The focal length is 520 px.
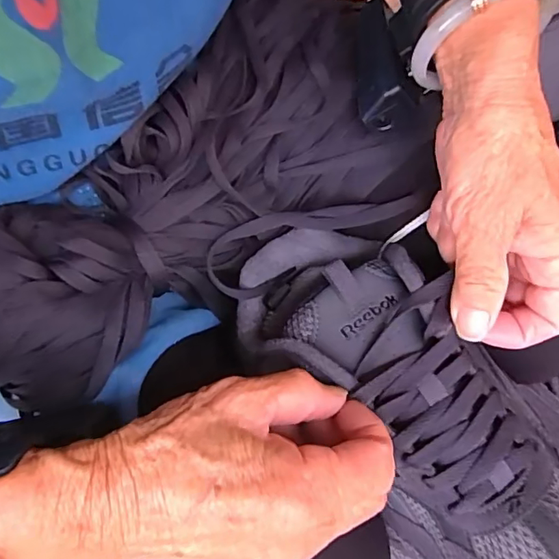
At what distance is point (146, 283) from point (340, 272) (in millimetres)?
102

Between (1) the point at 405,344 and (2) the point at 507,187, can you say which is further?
(1) the point at 405,344

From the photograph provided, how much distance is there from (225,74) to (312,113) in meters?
0.055

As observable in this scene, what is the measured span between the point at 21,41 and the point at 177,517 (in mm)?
184

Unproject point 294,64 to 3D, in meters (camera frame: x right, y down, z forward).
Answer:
(0.009, -0.122, 0.303)

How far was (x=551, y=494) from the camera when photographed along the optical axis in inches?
8.62

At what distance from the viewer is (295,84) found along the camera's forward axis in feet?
0.989

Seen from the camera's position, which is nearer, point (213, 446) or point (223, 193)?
point (213, 446)

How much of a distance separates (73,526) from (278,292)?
0.155m

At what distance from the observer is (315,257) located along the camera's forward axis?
309mm

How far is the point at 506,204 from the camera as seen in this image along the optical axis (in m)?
0.210

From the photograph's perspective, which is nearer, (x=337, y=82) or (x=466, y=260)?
(x=466, y=260)

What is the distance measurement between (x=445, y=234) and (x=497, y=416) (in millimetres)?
89

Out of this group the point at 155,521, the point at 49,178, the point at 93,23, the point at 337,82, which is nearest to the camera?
the point at 155,521

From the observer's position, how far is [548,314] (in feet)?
0.752

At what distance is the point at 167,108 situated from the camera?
0.917 ft

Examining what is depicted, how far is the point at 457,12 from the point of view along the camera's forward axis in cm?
22.4

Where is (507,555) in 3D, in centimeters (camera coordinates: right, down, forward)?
(9.8, 11.8, 21.3)

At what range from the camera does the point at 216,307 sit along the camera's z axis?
1.051 ft

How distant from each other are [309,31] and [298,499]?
0.258m

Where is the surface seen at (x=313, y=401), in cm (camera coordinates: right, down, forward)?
(1.4, 5.1, 21.2)

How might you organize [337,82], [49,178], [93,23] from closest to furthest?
[93,23] → [49,178] → [337,82]

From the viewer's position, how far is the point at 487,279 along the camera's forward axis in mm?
223
